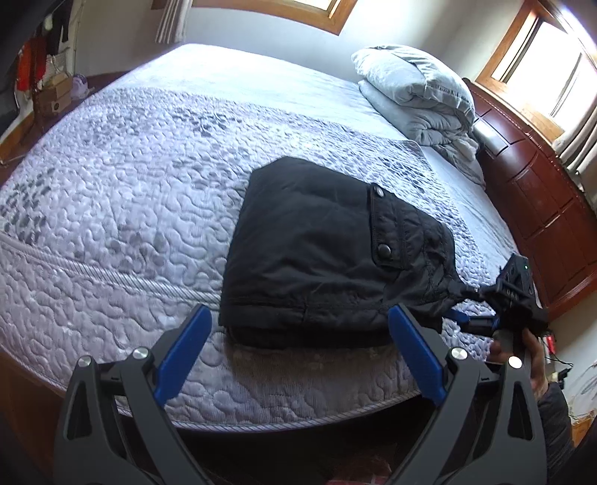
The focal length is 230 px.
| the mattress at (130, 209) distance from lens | 25.9 cm |
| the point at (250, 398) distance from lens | 20.2 cm |
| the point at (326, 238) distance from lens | 24.9 cm |
